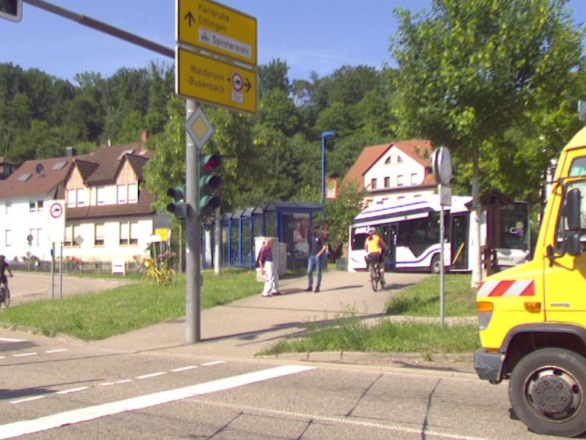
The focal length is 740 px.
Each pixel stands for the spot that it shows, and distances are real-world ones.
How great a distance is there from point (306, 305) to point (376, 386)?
10.7 meters

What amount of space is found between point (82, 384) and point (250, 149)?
17.4m

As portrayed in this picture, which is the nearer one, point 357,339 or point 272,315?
point 357,339

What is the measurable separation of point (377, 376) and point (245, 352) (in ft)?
10.7

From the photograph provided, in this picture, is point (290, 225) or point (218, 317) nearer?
point (218, 317)

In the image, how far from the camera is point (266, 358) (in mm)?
11868

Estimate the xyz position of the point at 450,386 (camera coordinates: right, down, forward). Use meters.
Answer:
(1.91, 2.00, 9.43)

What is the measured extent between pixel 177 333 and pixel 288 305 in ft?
16.5

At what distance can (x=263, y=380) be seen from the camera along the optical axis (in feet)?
33.0

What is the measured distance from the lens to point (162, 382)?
9791 mm

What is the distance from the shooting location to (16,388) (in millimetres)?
9829

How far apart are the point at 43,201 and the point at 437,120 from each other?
53247 millimetres

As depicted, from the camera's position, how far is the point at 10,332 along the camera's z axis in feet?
57.1

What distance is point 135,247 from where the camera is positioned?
59030 millimetres

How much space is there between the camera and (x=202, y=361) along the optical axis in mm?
12178

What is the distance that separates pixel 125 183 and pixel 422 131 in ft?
149

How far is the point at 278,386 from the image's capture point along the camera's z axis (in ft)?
31.3

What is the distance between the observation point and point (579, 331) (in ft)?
21.1

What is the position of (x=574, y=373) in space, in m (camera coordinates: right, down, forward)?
(2.28, 1.23, 6.44)

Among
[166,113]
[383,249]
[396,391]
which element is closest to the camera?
[396,391]

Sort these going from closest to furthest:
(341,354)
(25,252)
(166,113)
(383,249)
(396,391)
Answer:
(396,391)
(341,354)
(383,249)
(166,113)
(25,252)

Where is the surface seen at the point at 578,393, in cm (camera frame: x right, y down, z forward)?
(227, 137, 632)

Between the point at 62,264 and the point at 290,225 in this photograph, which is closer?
the point at 290,225
